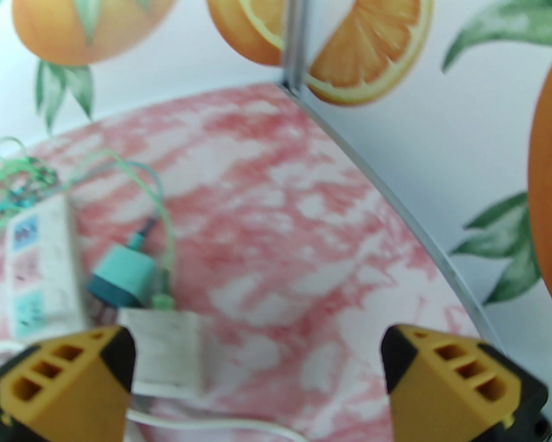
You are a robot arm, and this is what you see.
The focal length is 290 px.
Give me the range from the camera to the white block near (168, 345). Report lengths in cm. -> Estimated at 15 cm.
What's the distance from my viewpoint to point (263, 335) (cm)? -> That's 19 cm.
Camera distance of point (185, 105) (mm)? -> That's 380 mm.
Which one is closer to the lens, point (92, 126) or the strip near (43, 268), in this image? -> The strip near (43, 268) is in front.
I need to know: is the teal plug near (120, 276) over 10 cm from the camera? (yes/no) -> yes
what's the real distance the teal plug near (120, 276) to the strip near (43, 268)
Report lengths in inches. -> I get 3 in.
